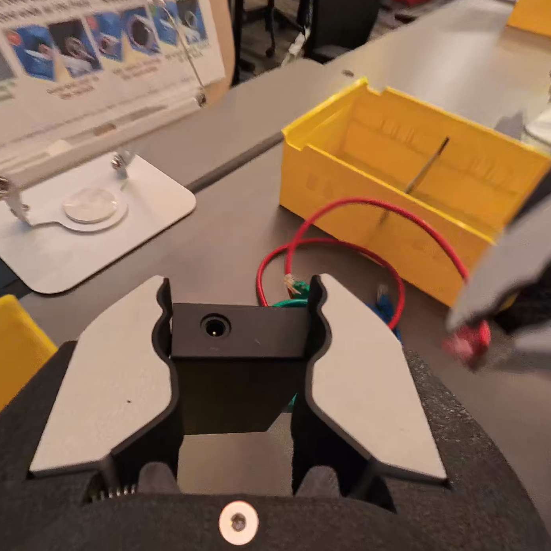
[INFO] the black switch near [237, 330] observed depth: 112 mm
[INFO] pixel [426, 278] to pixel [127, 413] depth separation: 321 mm
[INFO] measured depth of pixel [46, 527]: 44 mm
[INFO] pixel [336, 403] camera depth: 73 mm
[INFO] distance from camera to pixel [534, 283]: 156 mm
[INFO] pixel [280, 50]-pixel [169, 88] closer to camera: pixel [169, 88]
